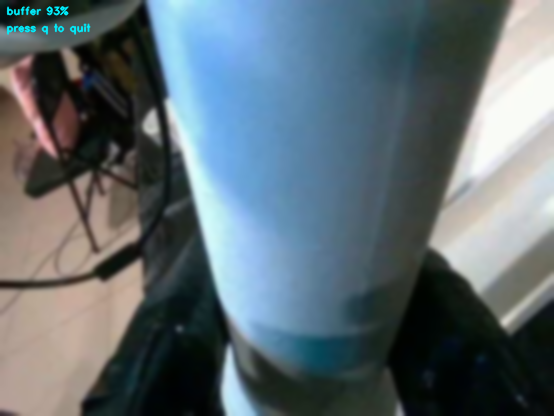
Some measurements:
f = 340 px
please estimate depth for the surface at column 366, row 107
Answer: Roughly 0.040 metres.
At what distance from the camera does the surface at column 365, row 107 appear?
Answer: Roughly 0.040 metres.
